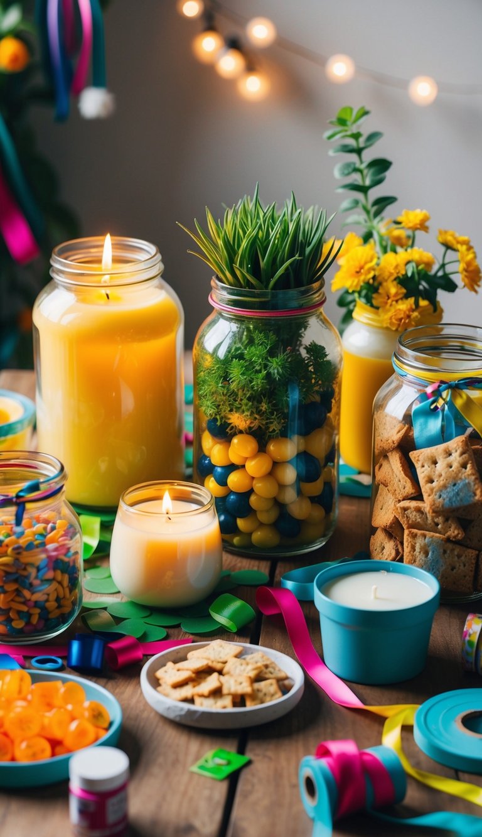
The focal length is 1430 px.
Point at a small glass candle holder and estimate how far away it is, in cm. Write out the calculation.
Location: (166, 544)
Endpoints: (166, 606), (167, 480)
Apparent size = sqrt((167 - 166)**2 + (606 - 480)**2) = 126 px
True size ~ 8.1 cm
Distance from the camera = focal length * true size / apparent size = 1430 * 8.1 / 126 = 91.9 cm
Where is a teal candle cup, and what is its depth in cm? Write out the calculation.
Location: (375, 628)
Endpoints: (315, 603), (427, 648)
Apparent size = sqrt((427 - 315)**2 + (648 - 603)**2) = 121 px
True size ~ 7.2 cm
Distance from the camera = focal length * true size / apparent size = 1430 * 7.2 / 121 = 85.1 cm
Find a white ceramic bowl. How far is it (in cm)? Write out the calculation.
Location: (219, 714)
Endpoints: (142, 692), (301, 696)
Apparent size = sqrt((301 - 142)**2 + (696 - 692)**2) = 159 px
True size ~ 9.0 cm
Distance from the camera = focal length * true size / apparent size = 1430 * 9.0 / 159 = 80.9 cm
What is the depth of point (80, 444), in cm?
104.0
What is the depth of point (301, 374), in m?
0.954
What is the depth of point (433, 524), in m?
0.912
